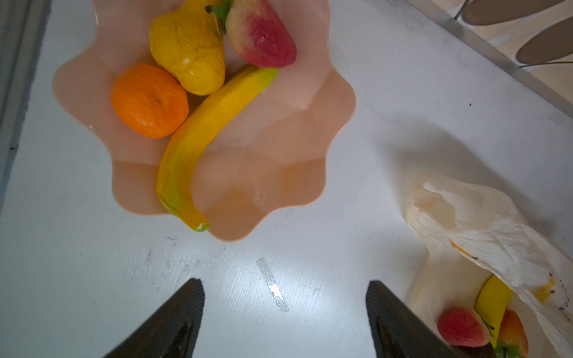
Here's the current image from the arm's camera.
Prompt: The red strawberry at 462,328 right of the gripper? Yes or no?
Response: yes

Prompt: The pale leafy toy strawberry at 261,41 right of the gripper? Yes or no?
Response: no

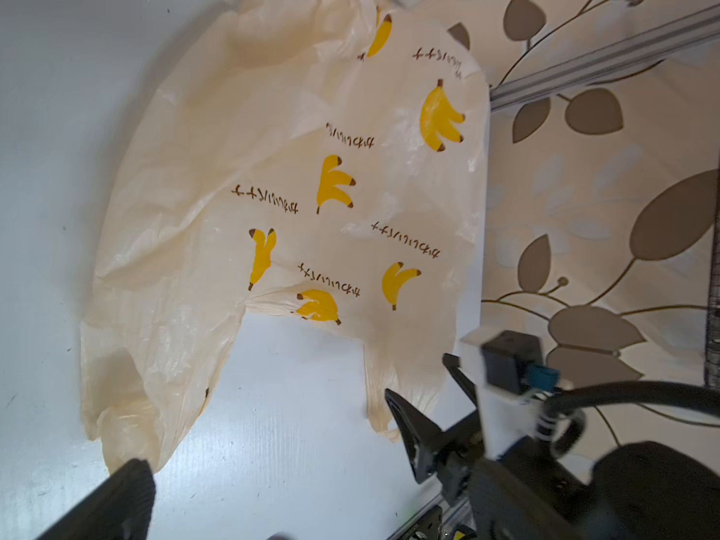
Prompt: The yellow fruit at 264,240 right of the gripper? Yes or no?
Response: no

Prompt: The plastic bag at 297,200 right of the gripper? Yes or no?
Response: no

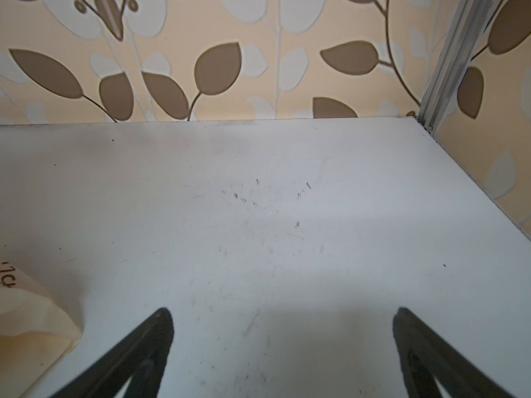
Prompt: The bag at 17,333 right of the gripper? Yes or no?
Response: no

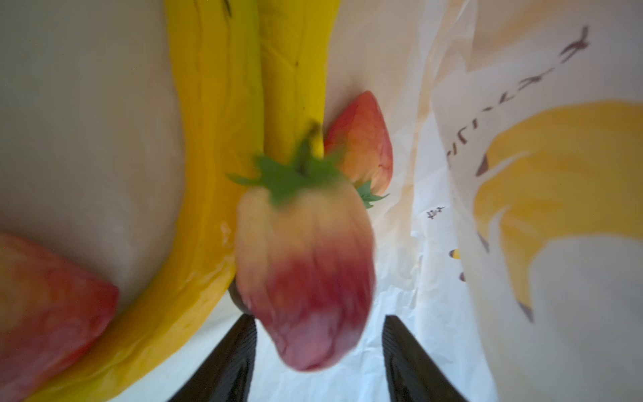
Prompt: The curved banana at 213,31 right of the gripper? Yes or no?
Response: no

